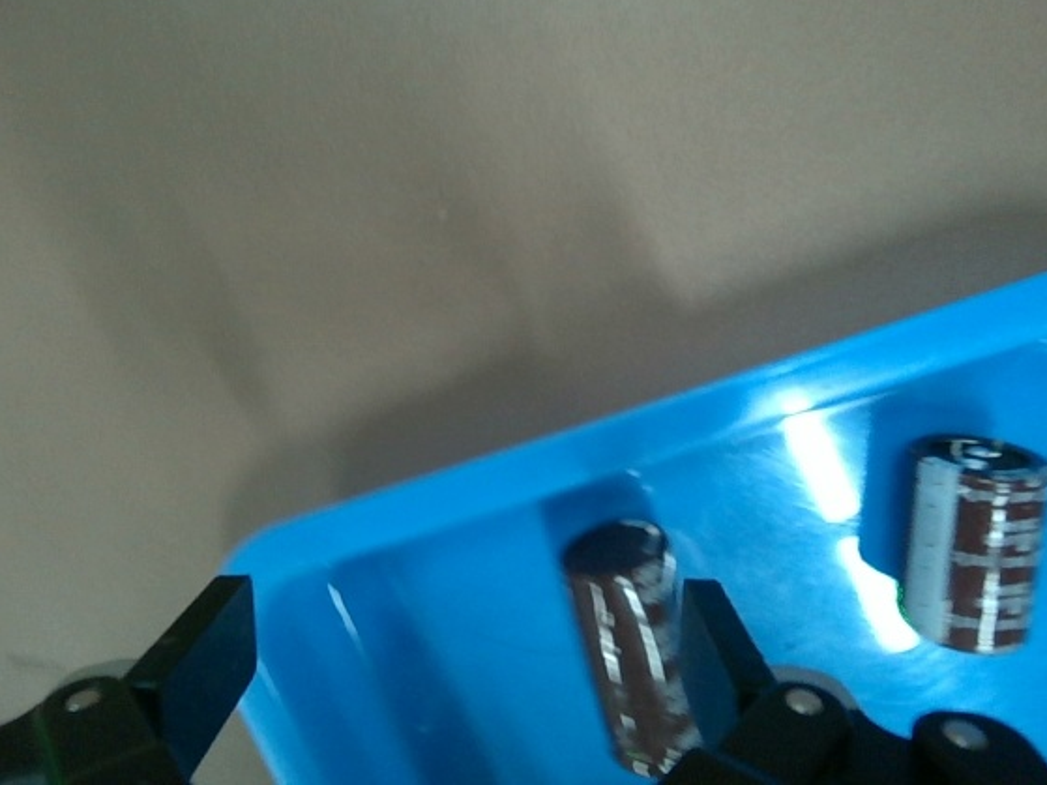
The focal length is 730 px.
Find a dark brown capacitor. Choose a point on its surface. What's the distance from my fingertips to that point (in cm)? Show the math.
Where the fingertips would meet: at (468, 617), depth ≈ 16.4 cm
Dark brown capacitor: at (980, 486), depth ≈ 16.5 cm
Ahead = object depth - fingertip depth = 16.5 - 16.4 = 0.1 cm
Right of the fingertips ≈ 11.7 cm
Down from the fingertips ≈ -2.9 cm
Total distance = sqrt(ahead^2 + right^2 + down^2) = sqrt(0.1^2 + 11.7^2 + (-2.9)^2) = 12.1 cm
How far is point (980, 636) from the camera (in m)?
0.173
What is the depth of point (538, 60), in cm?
18.5
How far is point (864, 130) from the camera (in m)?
0.179
